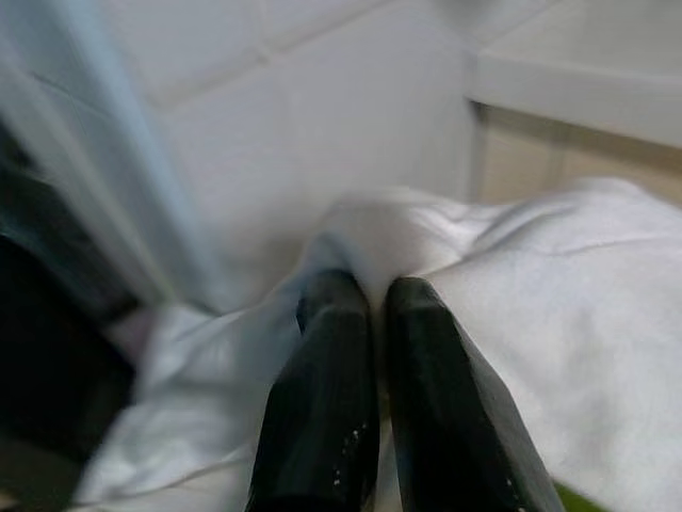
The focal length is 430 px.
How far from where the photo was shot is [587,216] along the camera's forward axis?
0.126 m

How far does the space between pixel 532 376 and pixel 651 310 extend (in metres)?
0.042

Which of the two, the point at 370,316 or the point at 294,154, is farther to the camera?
the point at 294,154

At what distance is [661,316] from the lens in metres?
0.112

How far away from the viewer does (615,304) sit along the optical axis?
113 millimetres

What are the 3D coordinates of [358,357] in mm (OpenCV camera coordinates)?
(3, 16, 64)

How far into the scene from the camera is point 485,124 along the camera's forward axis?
34.1cm

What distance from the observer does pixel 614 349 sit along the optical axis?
105 mm

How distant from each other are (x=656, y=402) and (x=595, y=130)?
0.241 metres

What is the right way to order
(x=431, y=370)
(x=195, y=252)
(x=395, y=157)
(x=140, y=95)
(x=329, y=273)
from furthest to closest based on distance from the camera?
(x=395, y=157) > (x=195, y=252) > (x=140, y=95) > (x=329, y=273) > (x=431, y=370)

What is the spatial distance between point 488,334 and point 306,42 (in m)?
0.166

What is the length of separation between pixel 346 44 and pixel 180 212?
12.0 centimetres

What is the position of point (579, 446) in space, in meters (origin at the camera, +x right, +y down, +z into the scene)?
(0.052, 0.043, 0.094)

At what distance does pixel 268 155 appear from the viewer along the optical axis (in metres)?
0.215

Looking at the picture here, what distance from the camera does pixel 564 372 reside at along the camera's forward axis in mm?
103

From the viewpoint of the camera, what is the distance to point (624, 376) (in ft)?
0.331

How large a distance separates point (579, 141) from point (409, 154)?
0.382 feet

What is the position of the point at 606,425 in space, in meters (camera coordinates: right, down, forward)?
(0.059, 0.038, 0.095)

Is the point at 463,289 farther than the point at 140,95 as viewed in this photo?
No

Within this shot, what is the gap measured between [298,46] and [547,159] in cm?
21.0

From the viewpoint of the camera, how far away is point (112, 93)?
6.35 inches

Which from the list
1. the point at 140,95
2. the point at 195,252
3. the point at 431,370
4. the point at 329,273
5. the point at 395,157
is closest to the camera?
the point at 431,370
